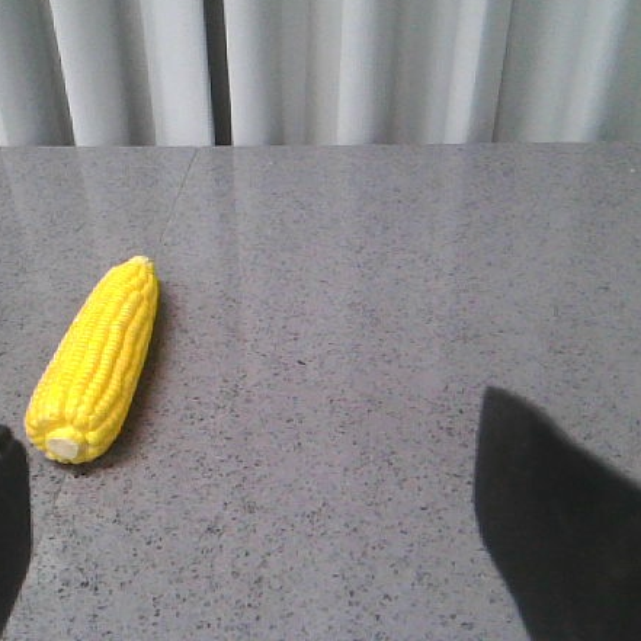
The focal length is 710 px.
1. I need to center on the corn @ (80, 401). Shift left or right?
Left.
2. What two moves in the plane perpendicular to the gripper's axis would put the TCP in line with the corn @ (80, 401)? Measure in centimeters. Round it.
Left by 9 centimeters, then down by 12 centimeters.
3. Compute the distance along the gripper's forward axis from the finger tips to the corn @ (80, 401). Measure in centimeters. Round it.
Around 22 centimeters.
